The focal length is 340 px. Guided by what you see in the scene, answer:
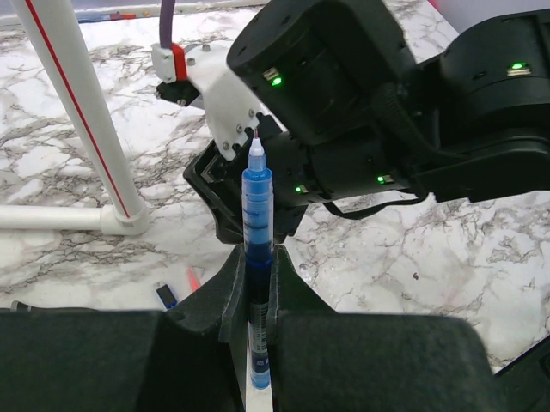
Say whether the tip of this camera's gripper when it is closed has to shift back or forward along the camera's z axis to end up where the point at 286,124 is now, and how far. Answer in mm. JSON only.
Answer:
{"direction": "forward", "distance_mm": 31}

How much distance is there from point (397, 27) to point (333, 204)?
0.139m

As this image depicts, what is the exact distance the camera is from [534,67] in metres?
0.143

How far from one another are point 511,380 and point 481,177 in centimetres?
37.8

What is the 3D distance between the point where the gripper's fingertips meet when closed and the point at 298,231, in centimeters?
28.9

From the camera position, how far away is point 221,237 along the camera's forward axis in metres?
0.333

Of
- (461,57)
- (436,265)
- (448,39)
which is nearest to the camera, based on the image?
(461,57)

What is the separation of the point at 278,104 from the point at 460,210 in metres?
0.440

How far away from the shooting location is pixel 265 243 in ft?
0.370

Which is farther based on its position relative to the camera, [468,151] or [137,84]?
[137,84]

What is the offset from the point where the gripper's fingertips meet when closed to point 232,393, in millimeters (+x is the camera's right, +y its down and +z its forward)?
(-3, 21, -77)

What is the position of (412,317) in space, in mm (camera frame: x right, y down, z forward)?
(13, 11, 33)

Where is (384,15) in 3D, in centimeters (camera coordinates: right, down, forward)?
(5.0, -9.2, 15.7)

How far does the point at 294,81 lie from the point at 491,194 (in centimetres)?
10.8

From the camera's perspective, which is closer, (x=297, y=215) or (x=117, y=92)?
(x=297, y=215)

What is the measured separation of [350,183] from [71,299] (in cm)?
31.4

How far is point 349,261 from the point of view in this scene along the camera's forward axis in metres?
0.430

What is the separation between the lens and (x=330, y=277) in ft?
1.361

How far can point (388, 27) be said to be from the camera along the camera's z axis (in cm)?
15.8

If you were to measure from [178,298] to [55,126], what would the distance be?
11.20 inches

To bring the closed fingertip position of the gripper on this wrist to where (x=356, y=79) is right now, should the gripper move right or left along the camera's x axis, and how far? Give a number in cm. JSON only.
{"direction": "right", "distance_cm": 4.3}

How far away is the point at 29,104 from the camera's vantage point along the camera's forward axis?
445 millimetres

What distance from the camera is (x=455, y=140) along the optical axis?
0.155 m

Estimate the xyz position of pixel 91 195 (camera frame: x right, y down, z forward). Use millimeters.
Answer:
(-224, -18, 403)

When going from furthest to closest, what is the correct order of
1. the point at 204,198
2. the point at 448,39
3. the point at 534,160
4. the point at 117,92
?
the point at 448,39 > the point at 117,92 > the point at 204,198 > the point at 534,160

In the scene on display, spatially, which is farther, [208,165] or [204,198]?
[204,198]

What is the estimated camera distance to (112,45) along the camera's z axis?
0.524 m
